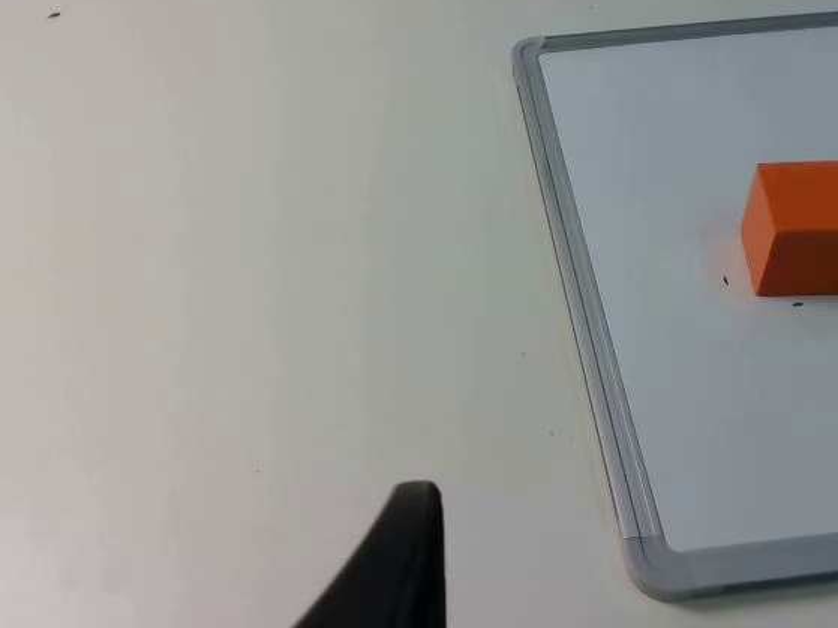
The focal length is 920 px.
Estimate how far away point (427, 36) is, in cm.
65.1
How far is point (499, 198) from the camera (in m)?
0.54
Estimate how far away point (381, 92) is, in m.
0.61
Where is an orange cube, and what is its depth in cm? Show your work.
Pixel: (807, 230)
Edges: (806, 163), (809, 294)
Size in pixels = sqrt((809 - 806)^2 + (294 - 163)^2) = 131 px
Real size: about 6.7 cm
Distance = focal length * real size / size in pixels = 920 * 6.7 / 131 = 47.1 cm
